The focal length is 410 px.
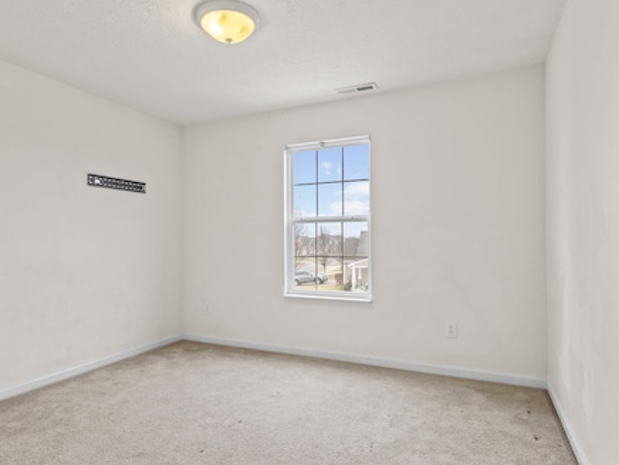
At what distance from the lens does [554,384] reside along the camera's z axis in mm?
2930

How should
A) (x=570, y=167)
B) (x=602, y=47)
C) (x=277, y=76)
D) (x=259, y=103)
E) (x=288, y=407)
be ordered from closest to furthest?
(x=602, y=47)
(x=570, y=167)
(x=288, y=407)
(x=277, y=76)
(x=259, y=103)

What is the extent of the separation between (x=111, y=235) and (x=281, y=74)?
2208 mm

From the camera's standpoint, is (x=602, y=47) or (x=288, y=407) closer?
(x=602, y=47)

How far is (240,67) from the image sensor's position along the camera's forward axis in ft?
10.5

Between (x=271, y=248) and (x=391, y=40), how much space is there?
2.29 metres

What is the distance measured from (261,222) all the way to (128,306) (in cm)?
162

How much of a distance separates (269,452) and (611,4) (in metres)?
2.55

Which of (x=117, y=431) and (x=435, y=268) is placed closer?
(x=117, y=431)

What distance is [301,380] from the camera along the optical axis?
3.41 metres

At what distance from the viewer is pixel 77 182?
11.5 ft

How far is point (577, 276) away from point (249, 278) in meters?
3.03

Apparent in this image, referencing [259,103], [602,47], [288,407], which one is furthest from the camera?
[259,103]

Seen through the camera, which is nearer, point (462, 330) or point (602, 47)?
point (602, 47)

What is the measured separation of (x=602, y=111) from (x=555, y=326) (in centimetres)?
165

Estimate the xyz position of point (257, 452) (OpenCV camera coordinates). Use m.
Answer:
(-0.29, 1.22, 2.22)

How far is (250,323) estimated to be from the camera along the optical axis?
14.4 ft

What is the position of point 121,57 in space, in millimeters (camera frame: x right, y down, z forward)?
(-1403, -1293, 2960)

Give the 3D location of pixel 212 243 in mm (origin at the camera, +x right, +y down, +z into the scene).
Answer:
(-1132, 133, 4609)

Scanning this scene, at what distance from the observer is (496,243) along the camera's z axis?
136 inches

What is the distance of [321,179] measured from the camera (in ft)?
13.9

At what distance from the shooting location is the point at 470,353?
350cm

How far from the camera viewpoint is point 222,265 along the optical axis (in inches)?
179
